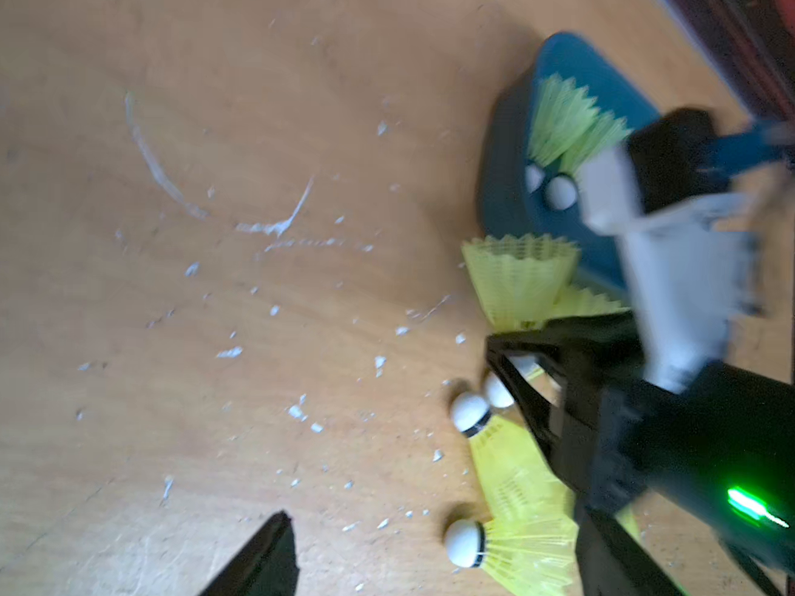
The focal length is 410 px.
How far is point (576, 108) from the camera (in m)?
0.319
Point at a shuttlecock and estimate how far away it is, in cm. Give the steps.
Pixel: (520, 268)
Edges: (474, 287), (571, 275)
Apparent span = sqrt((571 - 474)^2 + (287 - 275)^2) = 98 px
Real span ≈ 5.3 cm
Depth = focal length * real span / apparent span = 410 * 5.3 / 98 = 22.2 cm
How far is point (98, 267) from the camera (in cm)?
19.9
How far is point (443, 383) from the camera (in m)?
0.299
